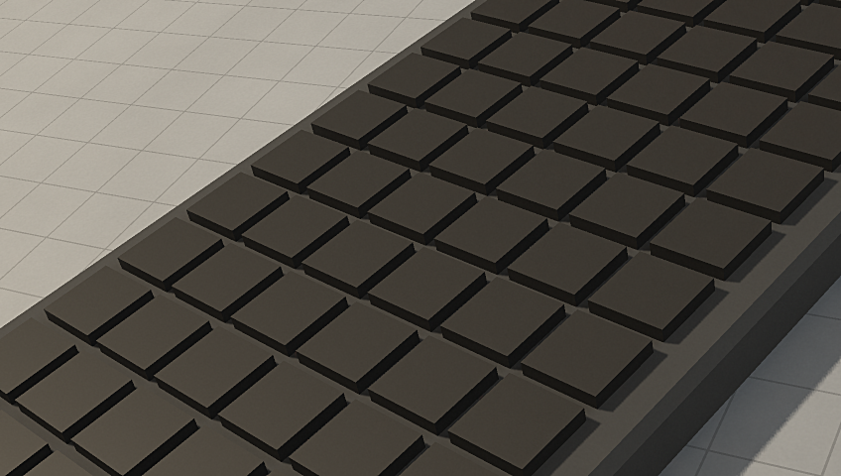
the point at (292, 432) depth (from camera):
22.3 centimeters.
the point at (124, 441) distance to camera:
23.0 centimeters.
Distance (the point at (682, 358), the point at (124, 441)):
9.7 centimeters.
